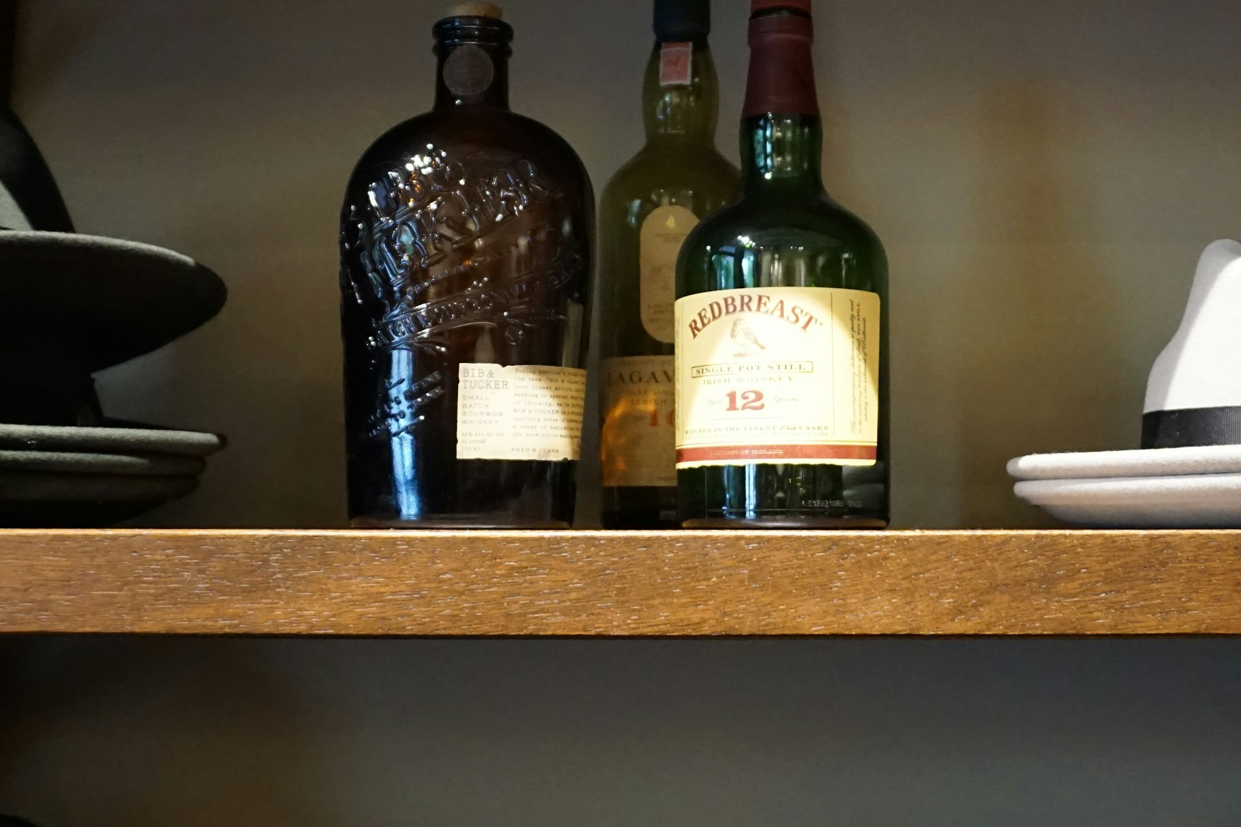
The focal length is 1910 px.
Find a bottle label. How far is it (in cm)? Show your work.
Pixel: (777, 375)
Edge pixels: (679, 385), (875, 368)
Size in pixels = √((875 − 679)² + (385 − 368)²) = 197 px
Physical size ≈ 8.8 cm
Distance = focal length × physical size ÷ size in pixels = 1910 × 8.8 ÷ 197 = 85.3 cm
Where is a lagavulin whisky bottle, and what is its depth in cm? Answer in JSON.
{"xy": [655, 241], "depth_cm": 102.5}
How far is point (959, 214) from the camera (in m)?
1.133
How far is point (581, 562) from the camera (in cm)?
78.7
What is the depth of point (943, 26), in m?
1.152
